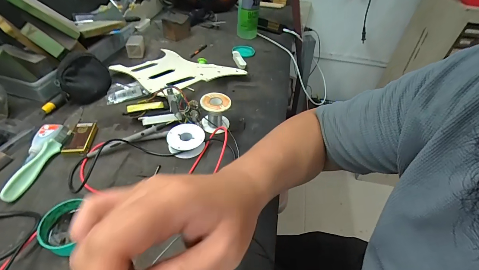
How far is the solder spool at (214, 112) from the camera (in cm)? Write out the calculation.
Edge pixels: (212, 92), (212, 133)
True span ≈ 7.4 cm
Apparent span = 133 − 92 = 41 px
Focal length ≈ 240 px
Depth = focal length × true span / apparent span = 240 × 7.4 / 41 = 43.3 cm
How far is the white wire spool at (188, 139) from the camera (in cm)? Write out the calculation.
Edge pixels: (166, 139), (204, 139)
True span ≈ 6.6 cm
Apparent span = 204 − 166 = 38 px
Depth = focal length × true span / apparent span = 240 × 6.6 / 38 = 41.7 cm
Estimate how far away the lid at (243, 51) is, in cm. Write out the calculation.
Edge pixels: (231, 51), (255, 51)
True span ≈ 6.7 cm
Apparent span = 255 − 231 = 24 px
Depth = focal length × true span / apparent span = 240 × 6.7 / 24 = 67.0 cm
